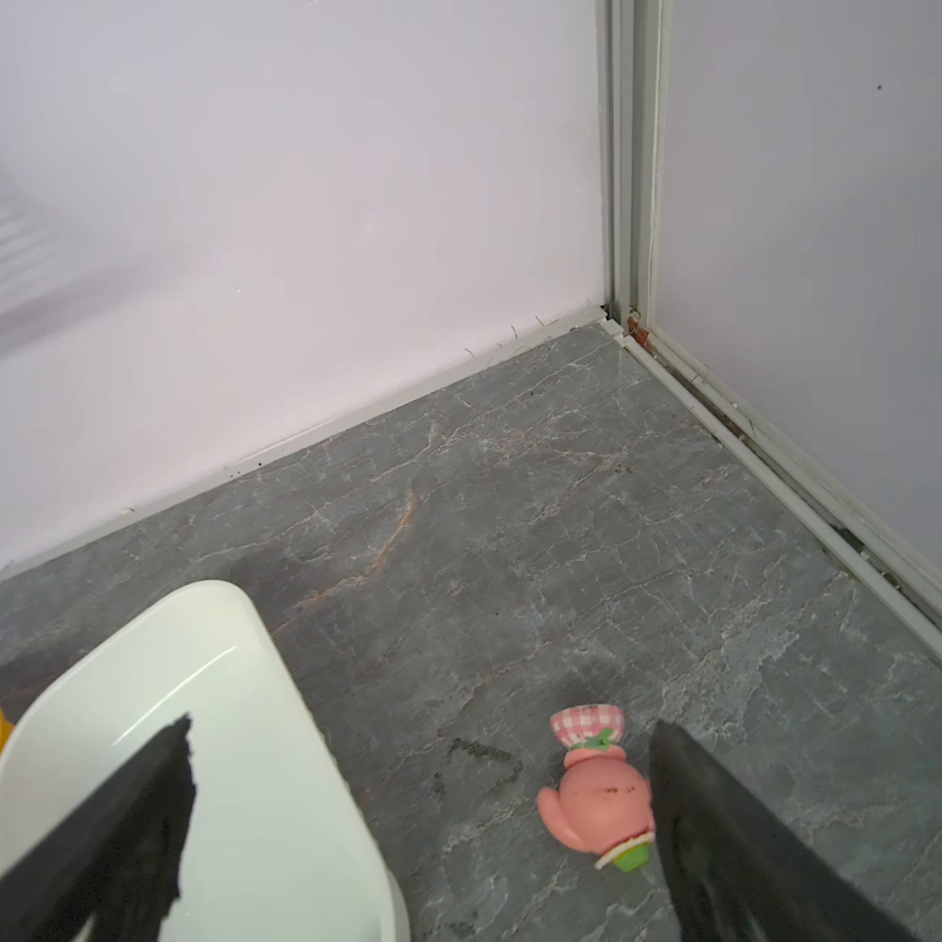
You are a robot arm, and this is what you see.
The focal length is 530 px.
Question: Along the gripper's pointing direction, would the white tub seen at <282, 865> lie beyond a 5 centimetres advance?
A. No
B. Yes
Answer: B.

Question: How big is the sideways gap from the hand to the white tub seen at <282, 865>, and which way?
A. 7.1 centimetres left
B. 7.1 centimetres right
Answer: A.

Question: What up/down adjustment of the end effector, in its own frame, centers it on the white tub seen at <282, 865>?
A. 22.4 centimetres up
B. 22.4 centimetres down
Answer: B.

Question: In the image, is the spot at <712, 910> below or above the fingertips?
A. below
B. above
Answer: A.

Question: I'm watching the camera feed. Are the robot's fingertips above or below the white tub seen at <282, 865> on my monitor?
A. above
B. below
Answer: A.

